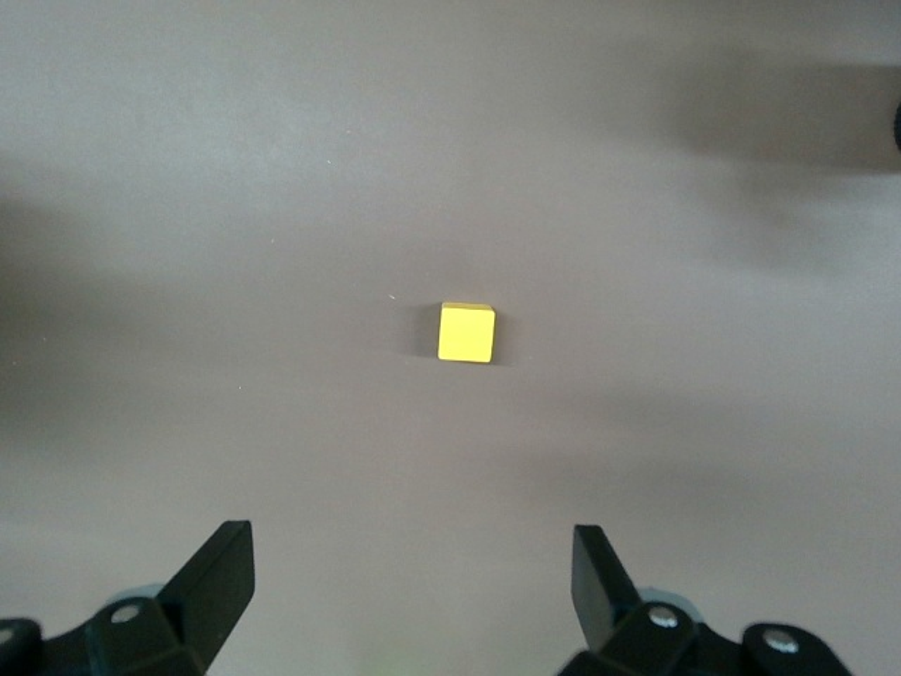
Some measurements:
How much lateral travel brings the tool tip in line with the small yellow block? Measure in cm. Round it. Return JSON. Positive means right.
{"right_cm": 3}

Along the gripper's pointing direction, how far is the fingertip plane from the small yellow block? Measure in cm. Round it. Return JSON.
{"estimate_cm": 35}

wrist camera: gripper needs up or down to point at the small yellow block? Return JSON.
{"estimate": "up"}

